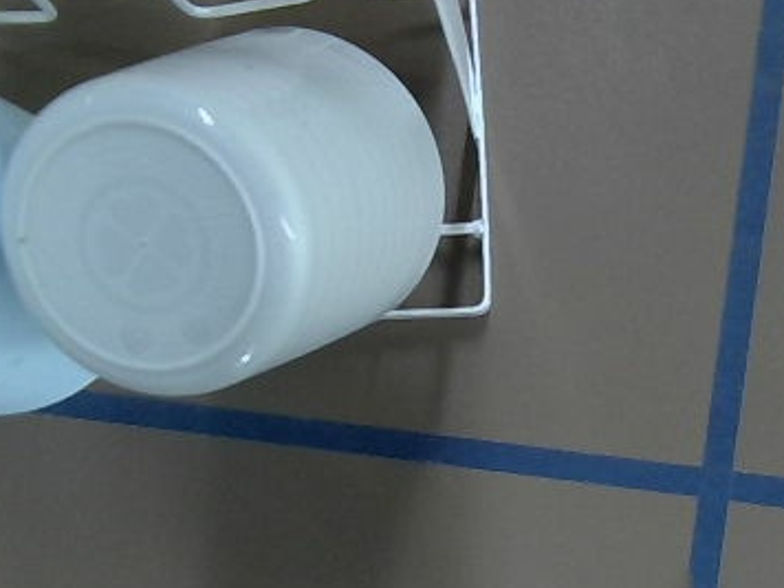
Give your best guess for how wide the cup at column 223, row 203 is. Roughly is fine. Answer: 2 in
